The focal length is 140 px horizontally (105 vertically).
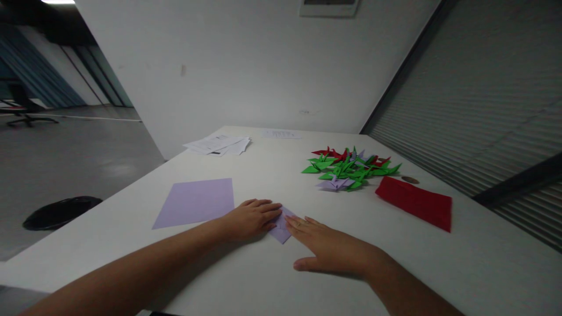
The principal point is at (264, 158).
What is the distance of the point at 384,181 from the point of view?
0.54 m

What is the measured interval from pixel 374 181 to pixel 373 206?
0.496ft

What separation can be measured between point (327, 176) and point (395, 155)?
574mm

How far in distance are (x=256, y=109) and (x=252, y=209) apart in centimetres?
105.1

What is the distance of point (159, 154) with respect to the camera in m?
1.43

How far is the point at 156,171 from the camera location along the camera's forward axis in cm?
53.1

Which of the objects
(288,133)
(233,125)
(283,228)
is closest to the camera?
(283,228)

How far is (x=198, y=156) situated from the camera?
0.64 meters

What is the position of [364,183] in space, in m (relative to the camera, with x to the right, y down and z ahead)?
(0.381, 0.128, 0.528)

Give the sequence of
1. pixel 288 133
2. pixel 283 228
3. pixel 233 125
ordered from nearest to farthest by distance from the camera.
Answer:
1. pixel 283 228
2. pixel 288 133
3. pixel 233 125

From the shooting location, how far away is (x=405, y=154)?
30.65 inches

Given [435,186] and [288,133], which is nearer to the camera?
[435,186]

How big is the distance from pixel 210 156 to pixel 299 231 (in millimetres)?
532

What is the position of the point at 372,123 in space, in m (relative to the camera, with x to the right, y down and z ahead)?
(0.817, -0.353, 1.057)

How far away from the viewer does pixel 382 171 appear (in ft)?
1.90

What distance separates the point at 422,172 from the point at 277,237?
0.77 m

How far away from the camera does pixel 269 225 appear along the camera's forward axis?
338 millimetres

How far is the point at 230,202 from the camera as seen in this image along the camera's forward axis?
1.375ft

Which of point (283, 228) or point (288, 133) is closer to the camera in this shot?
point (283, 228)

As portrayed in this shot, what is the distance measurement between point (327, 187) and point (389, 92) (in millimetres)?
1047

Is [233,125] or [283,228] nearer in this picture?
[283,228]

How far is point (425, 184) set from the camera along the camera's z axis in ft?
1.76

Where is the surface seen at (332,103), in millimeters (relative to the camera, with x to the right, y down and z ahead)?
(535, -568, 1091)
